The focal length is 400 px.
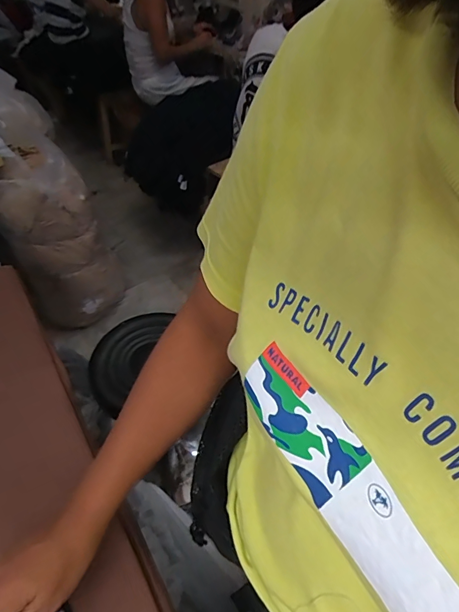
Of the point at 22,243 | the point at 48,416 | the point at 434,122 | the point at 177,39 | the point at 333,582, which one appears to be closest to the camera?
the point at 434,122

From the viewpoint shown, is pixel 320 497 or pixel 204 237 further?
pixel 204 237

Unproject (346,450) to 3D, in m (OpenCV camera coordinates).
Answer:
(0.054, 0.067, 0.186)

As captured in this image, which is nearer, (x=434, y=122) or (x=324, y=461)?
(x=434, y=122)

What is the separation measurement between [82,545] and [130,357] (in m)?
0.697

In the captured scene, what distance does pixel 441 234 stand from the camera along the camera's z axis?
0.142m

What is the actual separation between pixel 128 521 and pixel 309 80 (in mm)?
408

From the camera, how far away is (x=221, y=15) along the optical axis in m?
2.201

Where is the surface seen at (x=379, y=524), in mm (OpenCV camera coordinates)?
(61, 90, 163)

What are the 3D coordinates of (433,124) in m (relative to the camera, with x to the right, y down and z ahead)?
(0.071, -0.063, 0.140)

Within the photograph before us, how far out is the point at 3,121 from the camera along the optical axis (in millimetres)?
1511

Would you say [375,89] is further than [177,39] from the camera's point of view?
No

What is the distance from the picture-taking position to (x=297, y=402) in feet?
0.676

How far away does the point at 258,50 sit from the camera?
130.6 cm

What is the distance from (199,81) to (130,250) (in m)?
0.958

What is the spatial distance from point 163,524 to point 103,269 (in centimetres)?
120.6

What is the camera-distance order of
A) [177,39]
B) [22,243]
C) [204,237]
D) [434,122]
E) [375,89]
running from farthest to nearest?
[177,39]
[22,243]
[204,237]
[375,89]
[434,122]

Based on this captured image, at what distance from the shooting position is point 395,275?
0.158 m

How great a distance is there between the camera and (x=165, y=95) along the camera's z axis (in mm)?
2037

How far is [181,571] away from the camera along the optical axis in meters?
0.546

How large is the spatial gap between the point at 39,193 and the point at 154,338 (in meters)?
0.656

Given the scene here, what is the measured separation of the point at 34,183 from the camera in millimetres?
1280

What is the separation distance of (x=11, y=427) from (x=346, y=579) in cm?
45.8
